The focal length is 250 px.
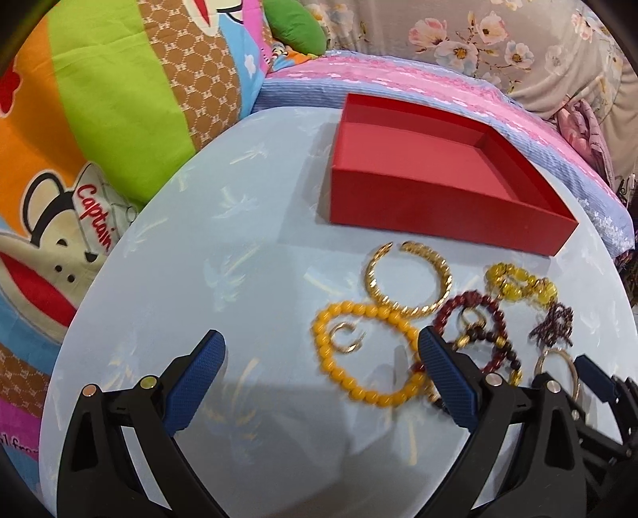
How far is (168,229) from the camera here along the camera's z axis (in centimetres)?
18.3

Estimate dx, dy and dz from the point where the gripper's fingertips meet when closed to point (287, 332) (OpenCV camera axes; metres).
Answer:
(-0.018, 0.007, 0.004)

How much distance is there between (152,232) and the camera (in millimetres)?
181

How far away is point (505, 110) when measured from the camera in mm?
533

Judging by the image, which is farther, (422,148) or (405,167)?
(422,148)

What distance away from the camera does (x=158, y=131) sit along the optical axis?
0.212 metres

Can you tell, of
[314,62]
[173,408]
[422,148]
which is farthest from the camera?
[314,62]

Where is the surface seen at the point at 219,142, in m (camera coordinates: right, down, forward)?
(-0.137, -0.160, 0.289)

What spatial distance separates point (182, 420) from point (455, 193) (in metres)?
0.189

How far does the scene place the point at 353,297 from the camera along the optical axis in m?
0.149

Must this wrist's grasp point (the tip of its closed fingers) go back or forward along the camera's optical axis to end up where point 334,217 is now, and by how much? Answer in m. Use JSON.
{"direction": "forward", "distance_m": 0.047}

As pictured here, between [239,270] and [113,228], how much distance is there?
197mm

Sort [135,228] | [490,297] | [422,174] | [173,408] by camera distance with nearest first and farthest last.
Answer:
[173,408] → [490,297] → [135,228] → [422,174]

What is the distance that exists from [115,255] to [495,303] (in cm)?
31.0

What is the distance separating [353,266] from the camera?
0.535 feet

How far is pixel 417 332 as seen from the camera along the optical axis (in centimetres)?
13.0

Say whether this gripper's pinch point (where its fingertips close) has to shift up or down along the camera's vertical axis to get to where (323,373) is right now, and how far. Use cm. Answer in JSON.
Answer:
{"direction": "down", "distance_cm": 2.6}

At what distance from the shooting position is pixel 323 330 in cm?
13.1

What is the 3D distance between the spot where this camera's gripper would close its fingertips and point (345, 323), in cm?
1.7

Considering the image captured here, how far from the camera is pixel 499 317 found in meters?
0.132

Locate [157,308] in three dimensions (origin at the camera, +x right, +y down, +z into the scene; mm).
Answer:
(-109, 34, 138)

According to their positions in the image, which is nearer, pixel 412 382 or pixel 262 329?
pixel 412 382

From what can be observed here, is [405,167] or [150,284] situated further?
[405,167]

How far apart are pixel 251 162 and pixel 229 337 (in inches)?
7.59

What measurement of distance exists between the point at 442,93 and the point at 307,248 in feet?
1.905

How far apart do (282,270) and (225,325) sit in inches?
2.03

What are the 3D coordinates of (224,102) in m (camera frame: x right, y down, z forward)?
(-0.144, -0.238, 0.298)
